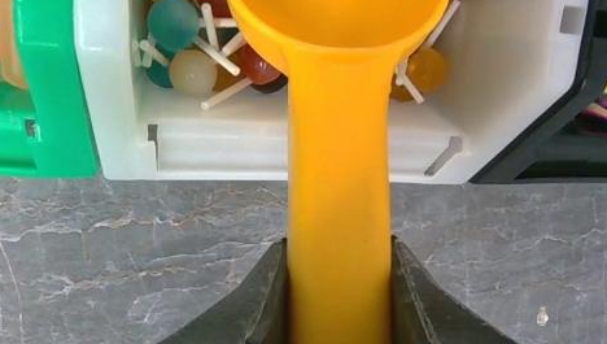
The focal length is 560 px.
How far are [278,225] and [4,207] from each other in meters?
0.094

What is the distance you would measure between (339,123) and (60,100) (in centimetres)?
6.3

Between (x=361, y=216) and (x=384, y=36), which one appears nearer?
(x=361, y=216)

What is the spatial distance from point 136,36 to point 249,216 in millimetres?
98

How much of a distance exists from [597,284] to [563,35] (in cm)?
17.0

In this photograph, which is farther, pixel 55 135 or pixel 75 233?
pixel 75 233

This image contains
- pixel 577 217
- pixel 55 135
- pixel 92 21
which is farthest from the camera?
pixel 577 217

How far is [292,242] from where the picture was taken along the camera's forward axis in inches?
4.93

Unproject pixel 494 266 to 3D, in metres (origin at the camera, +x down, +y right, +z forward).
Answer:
(0.043, 0.086, 0.245)

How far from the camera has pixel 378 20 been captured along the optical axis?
0.150 meters

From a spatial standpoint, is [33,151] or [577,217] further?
[577,217]

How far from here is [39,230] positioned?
0.200 metres

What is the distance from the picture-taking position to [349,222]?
123 millimetres

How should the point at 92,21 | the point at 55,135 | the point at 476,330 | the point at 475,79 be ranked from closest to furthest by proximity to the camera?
the point at 476,330 < the point at 92,21 < the point at 55,135 < the point at 475,79

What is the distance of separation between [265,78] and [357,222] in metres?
0.067

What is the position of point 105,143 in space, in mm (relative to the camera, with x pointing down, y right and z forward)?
(-7, -50, 148)

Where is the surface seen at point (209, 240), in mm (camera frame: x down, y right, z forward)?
(26, -35, 214)

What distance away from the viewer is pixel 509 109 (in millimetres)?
156

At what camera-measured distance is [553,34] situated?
13.9cm

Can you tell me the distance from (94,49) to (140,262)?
0.111 meters

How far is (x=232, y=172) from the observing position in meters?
0.172

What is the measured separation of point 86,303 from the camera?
209 mm

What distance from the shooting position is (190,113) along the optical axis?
16.2cm
